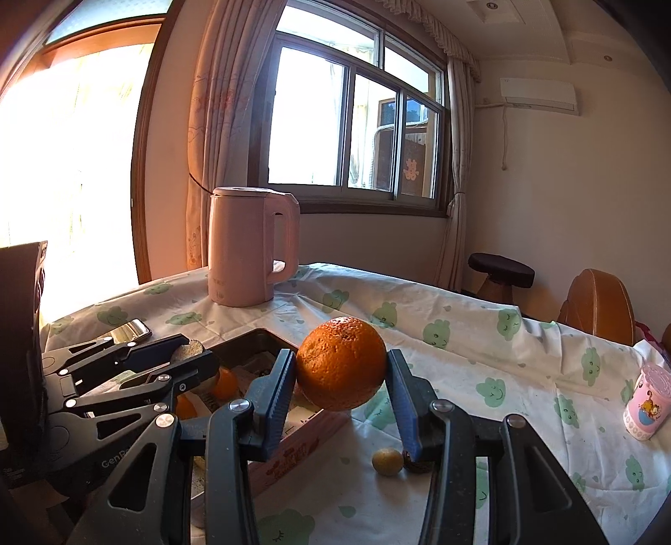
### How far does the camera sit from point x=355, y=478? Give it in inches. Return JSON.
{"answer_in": 6.8}

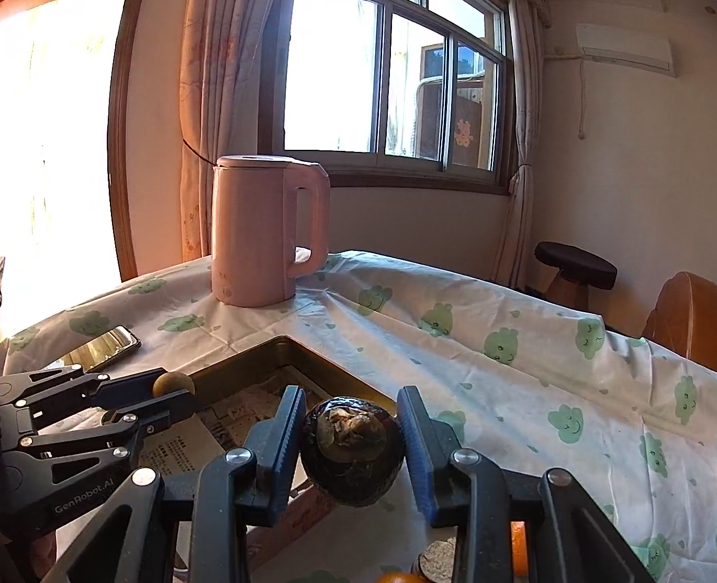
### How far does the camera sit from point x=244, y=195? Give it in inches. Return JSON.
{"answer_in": 15.8}

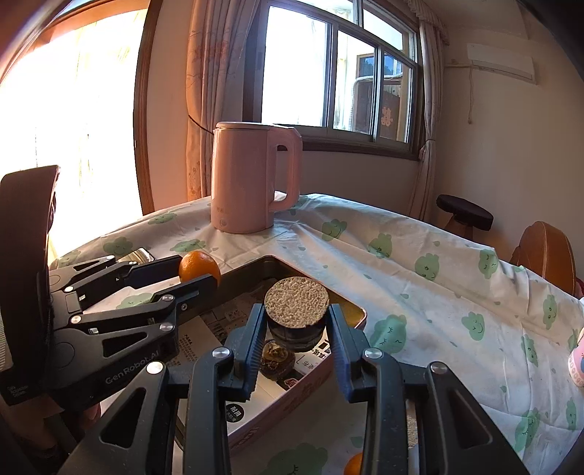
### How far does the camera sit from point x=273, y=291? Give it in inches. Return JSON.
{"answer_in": 4.6}

